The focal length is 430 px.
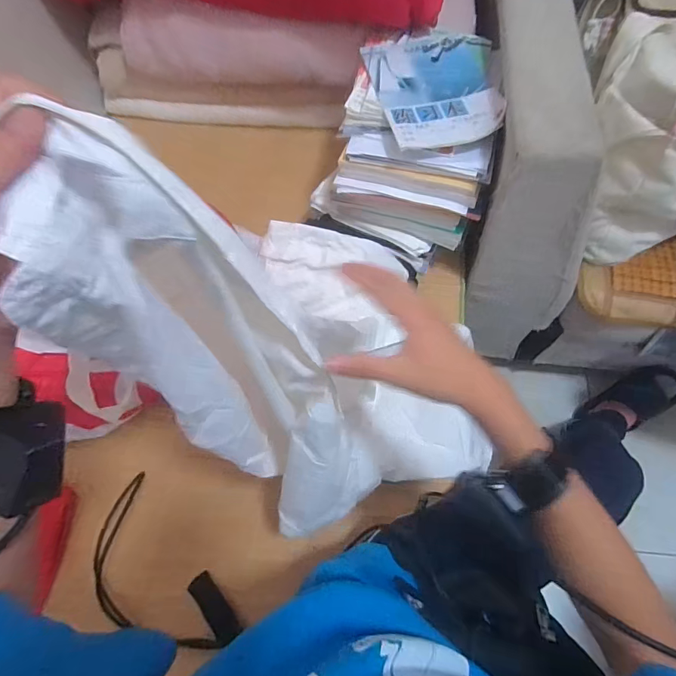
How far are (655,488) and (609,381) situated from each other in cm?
44.2

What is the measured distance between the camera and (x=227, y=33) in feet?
2.680

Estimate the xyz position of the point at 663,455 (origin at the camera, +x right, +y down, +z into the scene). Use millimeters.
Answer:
(941, 336, 1149)

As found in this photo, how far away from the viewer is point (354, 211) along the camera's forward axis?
721mm

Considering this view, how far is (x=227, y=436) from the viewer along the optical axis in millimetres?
413

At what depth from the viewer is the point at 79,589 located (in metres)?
0.618

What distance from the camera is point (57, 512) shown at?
63.3 cm

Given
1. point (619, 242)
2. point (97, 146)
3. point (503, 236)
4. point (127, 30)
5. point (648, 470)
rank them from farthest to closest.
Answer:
point (648, 470) → point (127, 30) → point (619, 242) → point (503, 236) → point (97, 146)

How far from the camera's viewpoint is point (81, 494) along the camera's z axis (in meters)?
0.655

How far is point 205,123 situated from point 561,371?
3.297 ft

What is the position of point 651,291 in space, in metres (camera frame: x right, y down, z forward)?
(0.584, -0.088, 0.737)

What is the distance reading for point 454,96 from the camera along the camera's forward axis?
0.631 m

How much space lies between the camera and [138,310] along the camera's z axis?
0.257 m

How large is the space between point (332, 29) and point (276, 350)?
70.2cm

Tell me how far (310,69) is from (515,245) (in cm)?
51.6

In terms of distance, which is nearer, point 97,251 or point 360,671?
point 97,251

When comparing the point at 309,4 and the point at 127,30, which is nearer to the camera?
the point at 309,4

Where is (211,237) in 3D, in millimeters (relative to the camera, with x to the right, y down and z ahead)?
(-67, -56, 249)

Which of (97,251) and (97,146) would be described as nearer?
(97,146)

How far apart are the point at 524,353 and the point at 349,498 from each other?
2.016ft

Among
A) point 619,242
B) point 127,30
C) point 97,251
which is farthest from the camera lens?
point 127,30

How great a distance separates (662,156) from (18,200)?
29.48 inches

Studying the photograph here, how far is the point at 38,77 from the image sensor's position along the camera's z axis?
30.97 inches
